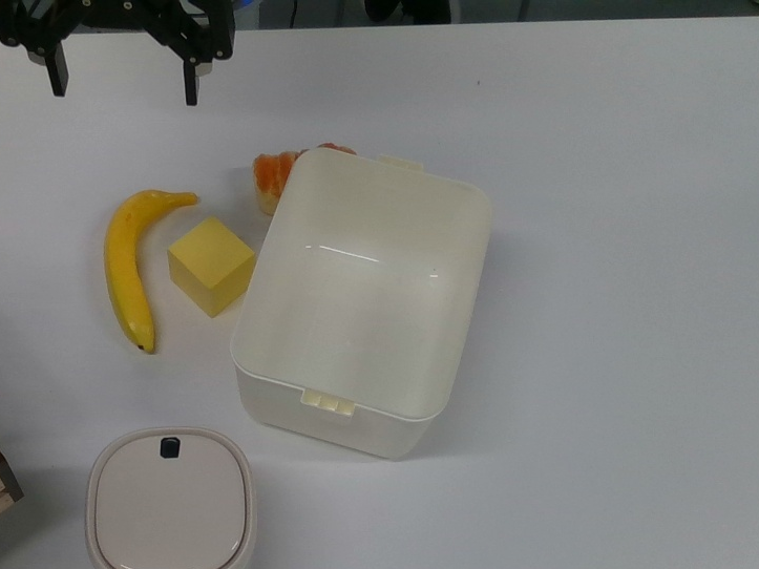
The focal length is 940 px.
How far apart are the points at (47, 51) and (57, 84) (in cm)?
2.9
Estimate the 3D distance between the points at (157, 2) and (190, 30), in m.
0.04
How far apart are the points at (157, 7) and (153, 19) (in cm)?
0.8
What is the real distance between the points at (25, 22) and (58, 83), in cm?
4.5
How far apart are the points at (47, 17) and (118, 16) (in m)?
0.06
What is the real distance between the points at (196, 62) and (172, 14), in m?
0.03
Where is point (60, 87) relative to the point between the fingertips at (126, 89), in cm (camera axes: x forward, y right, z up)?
-0.9, -4.4, -0.1
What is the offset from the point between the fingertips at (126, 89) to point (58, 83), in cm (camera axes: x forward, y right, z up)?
-1.5, -4.5, 0.0
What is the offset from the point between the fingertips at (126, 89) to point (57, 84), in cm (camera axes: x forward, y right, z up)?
-1.5, -4.5, -0.1
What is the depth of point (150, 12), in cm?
57.9
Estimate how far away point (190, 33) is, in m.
0.62
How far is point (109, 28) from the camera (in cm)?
59.8
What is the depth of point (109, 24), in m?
0.59
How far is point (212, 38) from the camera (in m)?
0.60
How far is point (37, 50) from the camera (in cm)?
61.4
